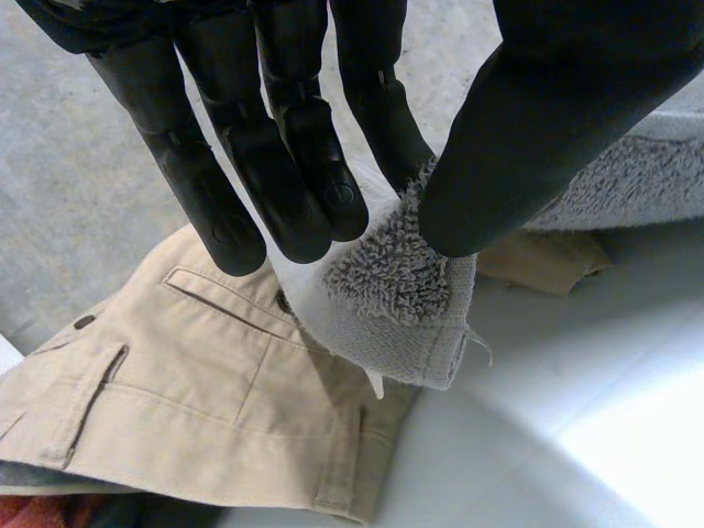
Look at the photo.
the point at (50, 204) distance from lens	57.2 cm
which farther the point at (1, 395) or the point at (109, 353)	the point at (1, 395)
lens-to-point at (65, 502) distance	22.5 cm
lens-to-point at (33, 509) distance	21.9 cm
the point at (158, 380) camera depth	19.9 cm
